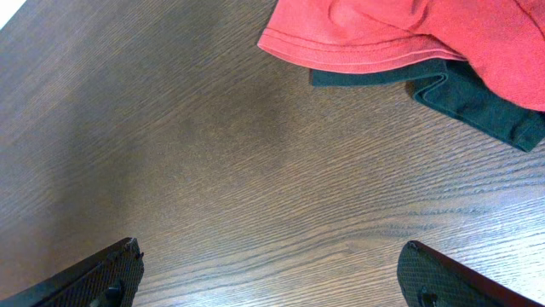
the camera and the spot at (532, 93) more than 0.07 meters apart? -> yes
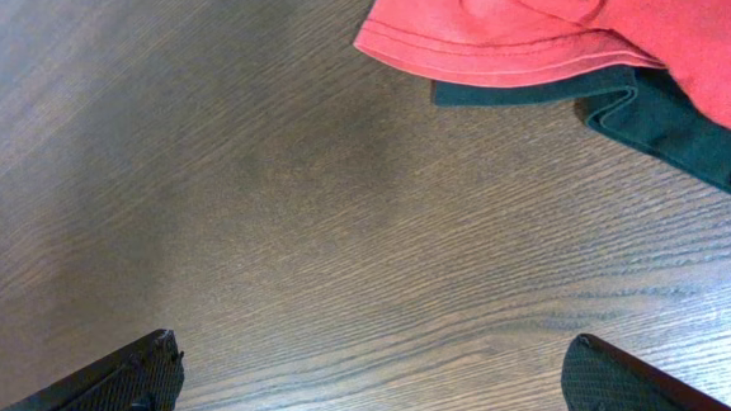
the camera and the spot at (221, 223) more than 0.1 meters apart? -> yes
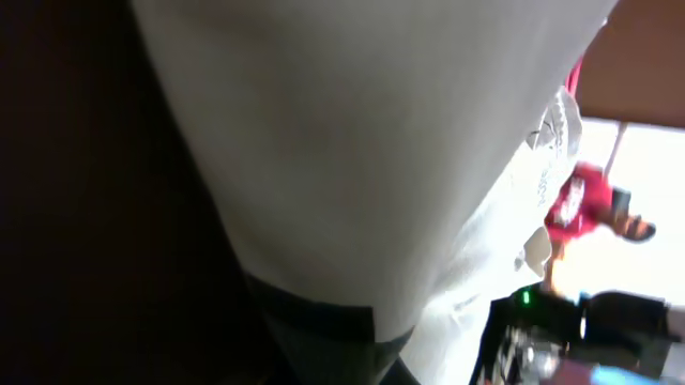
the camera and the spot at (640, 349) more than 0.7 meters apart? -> no
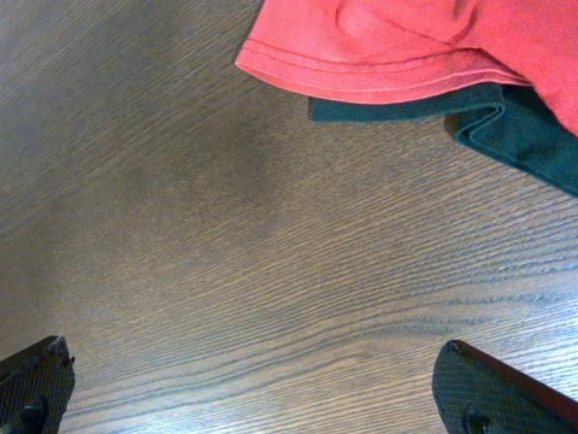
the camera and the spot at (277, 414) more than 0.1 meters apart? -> yes
